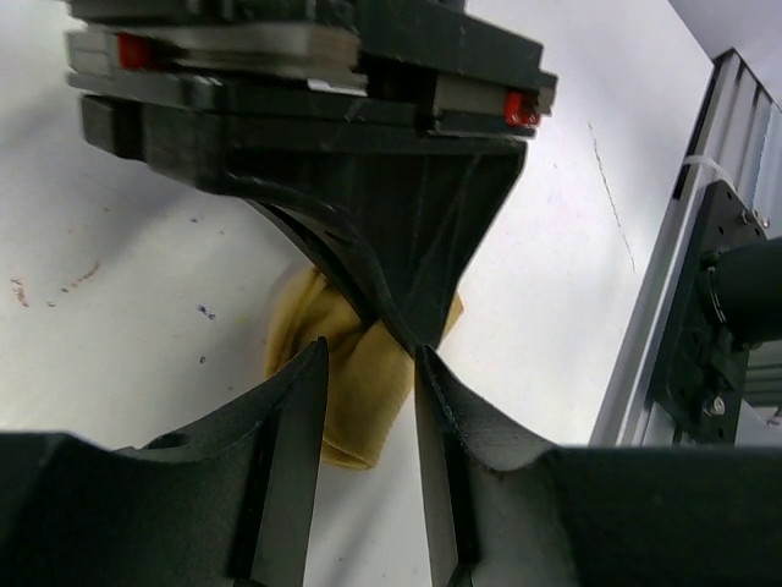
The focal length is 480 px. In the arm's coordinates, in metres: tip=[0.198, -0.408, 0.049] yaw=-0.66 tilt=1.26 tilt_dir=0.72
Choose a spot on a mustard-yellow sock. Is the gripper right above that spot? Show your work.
Mustard-yellow sock: pixel (357, 399)
Where the gripper would land: (349, 361)
Offset right in the picture ≈ 0.005 m
Offset up in the picture ≈ -0.013 m
Picture right, in the arm's axes = (cos(yaw), sin(yaw)) = (cos(-0.66), sin(-0.66)) = (0.790, -0.613)
Picture up, in the arm's axes = (-sin(yaw), cos(yaw)) = (0.613, 0.790)
Move = offset right · picture right + offset up · picture up = 0.005 · (0.790, -0.613) + (-0.013) · (0.613, 0.790) = (-0.004, -0.013) m
Target = tip + move = (0.198, -0.408) + (-0.004, -0.013) = (0.194, -0.421) m
Distance to move = √((-0.004)² + (-0.013)²) = 0.014 m
Lined up (within 0.02 m)? 0.014 < 0.02, so yes
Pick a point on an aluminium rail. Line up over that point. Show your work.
Aluminium rail: pixel (655, 306)
Where the gripper would land: (349, 361)
Offset right in the picture ≈ 0.214 m
Offset up in the picture ≈ 0.059 m
Picture right, in the arm's axes = (cos(yaw), sin(yaw)) = (cos(-0.66), sin(-0.66)) = (0.790, -0.613)
Picture up, in the arm's axes = (-sin(yaw), cos(yaw)) = (0.613, 0.790)
Move = offset right · picture right + offset up · picture up = 0.214 · (0.790, -0.613) + 0.059 · (0.613, 0.790) = (0.205, -0.085) m
Target = tip + move = (0.198, -0.408) + (0.205, -0.085) = (0.403, -0.493) m
Distance to move = √(0.205² + (-0.085)²) = 0.222 m
Lined up before the move (within 0.02 m)? 0.222 ≥ 0.02, so no
